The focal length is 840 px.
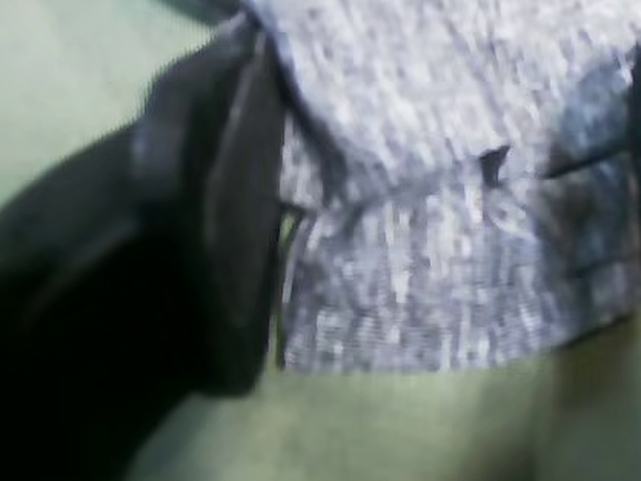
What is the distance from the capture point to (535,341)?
11.4cm

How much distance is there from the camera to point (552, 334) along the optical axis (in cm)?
11.4

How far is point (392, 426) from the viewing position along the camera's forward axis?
0.386 feet

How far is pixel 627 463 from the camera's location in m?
0.119

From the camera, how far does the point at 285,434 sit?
0.390ft

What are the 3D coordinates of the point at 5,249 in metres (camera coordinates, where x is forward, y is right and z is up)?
(0.076, -0.026, 0.000)

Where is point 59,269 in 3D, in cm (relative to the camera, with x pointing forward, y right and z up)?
(7.4, -2.1, -0.2)

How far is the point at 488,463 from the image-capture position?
0.119 metres

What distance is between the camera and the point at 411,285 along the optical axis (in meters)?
0.110

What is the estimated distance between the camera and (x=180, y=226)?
7.8 centimetres

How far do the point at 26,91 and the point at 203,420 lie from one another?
1.96 inches

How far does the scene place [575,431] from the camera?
0.391 ft

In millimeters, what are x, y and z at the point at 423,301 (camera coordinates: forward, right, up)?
(111, 14, -8)
